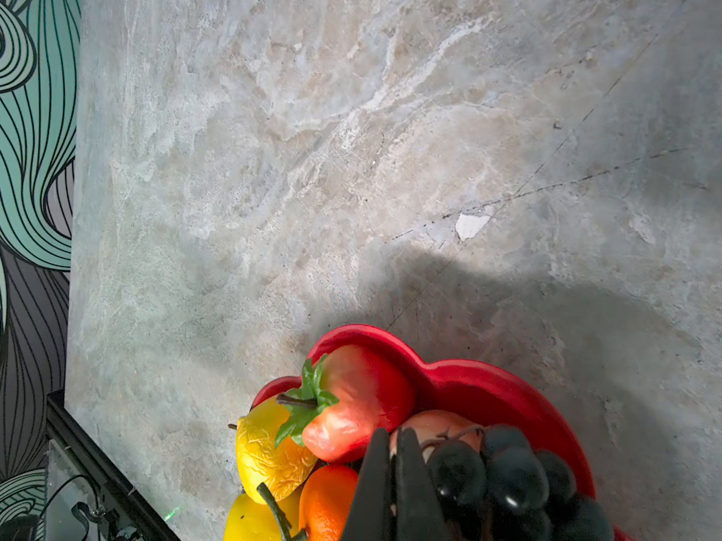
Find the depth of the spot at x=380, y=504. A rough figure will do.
~7 cm

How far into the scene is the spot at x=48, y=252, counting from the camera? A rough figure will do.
~54 cm

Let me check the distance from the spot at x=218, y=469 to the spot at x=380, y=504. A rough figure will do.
~35 cm

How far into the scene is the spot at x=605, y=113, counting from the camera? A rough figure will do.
~16 cm

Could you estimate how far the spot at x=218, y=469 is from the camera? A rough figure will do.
~36 cm

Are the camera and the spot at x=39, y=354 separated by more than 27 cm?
Yes

